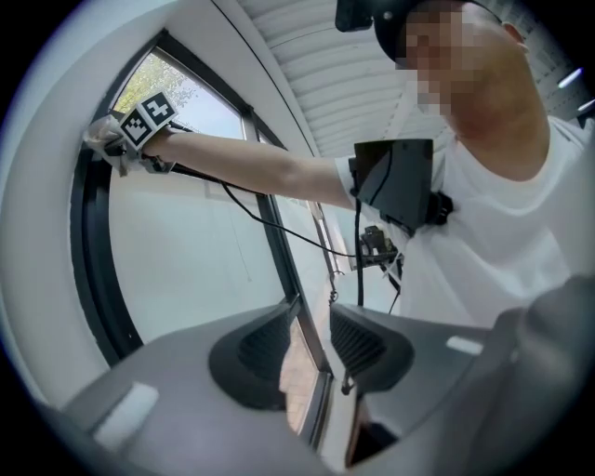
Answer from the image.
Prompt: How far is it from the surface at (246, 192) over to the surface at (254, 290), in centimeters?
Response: 54.9

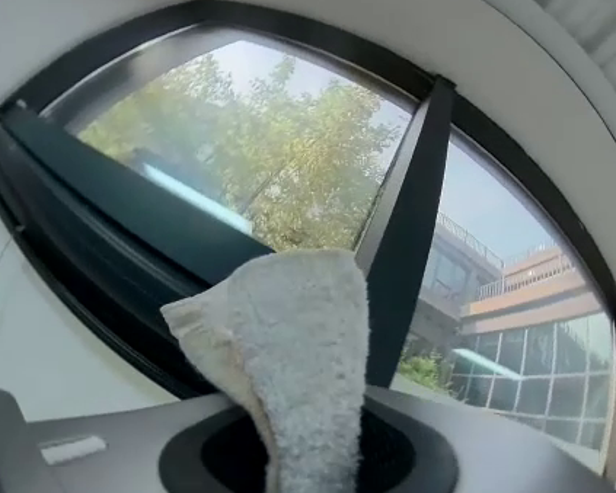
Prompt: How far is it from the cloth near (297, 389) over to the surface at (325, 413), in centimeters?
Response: 1.4

